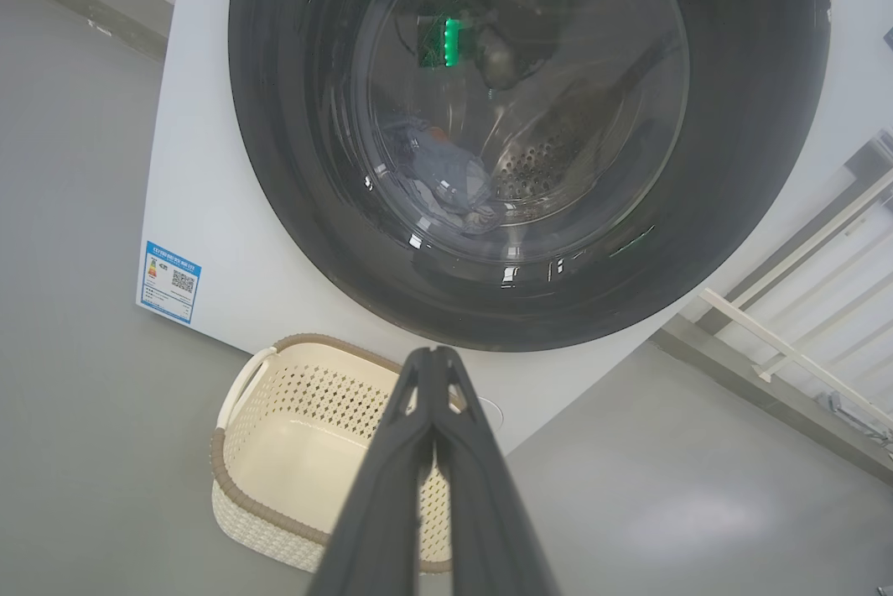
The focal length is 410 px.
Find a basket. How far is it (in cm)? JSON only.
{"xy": [302, 394], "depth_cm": 56.9}
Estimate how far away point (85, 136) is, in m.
0.74
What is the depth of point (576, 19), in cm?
32.9
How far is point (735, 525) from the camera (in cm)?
99.5
